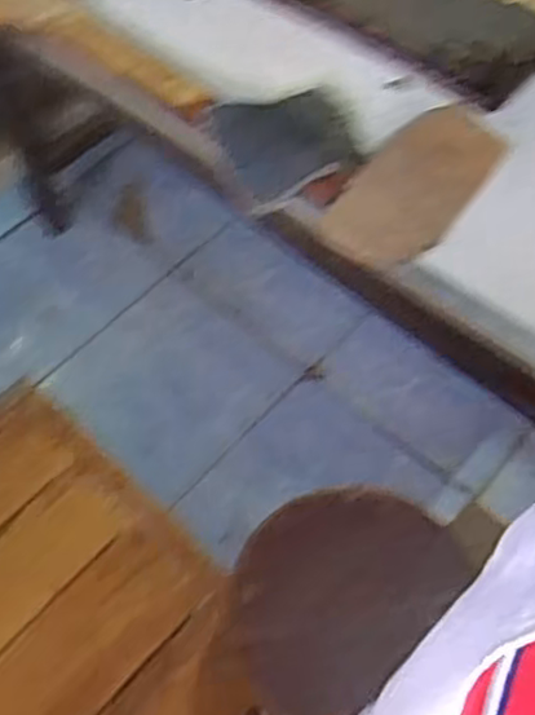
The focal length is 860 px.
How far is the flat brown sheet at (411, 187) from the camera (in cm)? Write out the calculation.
Edges: (476, 114), (355, 260)
Real size ≈ 22.6 cm
Size in the image = √((476 − 355)² + (260 − 114)²) = 190 px
Distance from the camera = focal length × real size / size in the image = 860 × 22.6 / 190 = 102.3 cm
